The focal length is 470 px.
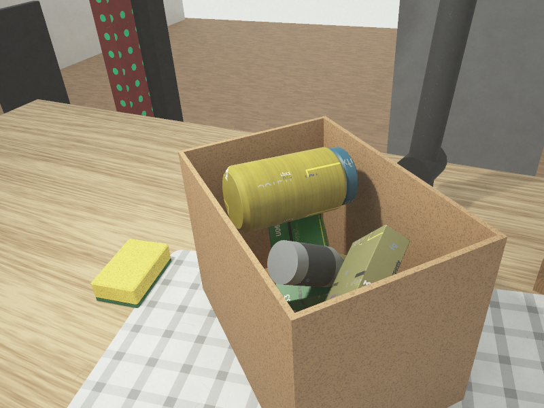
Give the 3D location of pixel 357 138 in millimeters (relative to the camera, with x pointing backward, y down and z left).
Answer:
(-562, -78, -101)

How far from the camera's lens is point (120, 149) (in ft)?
3.549

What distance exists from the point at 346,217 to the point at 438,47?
0.849 ft

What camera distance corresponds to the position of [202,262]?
618mm

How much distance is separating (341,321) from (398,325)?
0.211ft

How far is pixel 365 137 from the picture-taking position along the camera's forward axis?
262.3cm

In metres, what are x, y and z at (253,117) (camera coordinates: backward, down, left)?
(-2.937, -0.534, 0.112)

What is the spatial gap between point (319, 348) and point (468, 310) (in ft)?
0.513

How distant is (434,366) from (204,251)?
0.943 feet

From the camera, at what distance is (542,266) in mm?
616

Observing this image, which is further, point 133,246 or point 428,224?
point 133,246

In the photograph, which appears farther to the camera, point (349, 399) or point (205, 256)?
point (205, 256)

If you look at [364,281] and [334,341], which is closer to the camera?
[334,341]

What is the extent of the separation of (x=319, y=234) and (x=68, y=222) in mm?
512

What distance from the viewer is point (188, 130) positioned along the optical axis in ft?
3.775

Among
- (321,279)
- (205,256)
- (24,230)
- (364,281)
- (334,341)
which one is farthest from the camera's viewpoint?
(24,230)

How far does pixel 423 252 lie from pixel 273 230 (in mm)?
172

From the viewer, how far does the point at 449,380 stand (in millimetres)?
474

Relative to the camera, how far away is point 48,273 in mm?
728

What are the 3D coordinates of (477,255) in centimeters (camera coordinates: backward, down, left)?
(-38.6, 4.2, -16.8)

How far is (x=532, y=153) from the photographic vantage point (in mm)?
1640

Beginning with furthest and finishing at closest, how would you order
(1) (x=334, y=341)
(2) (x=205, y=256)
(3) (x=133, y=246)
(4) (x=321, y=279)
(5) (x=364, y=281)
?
1. (3) (x=133, y=246)
2. (2) (x=205, y=256)
3. (4) (x=321, y=279)
4. (5) (x=364, y=281)
5. (1) (x=334, y=341)

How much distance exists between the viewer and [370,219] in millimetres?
577
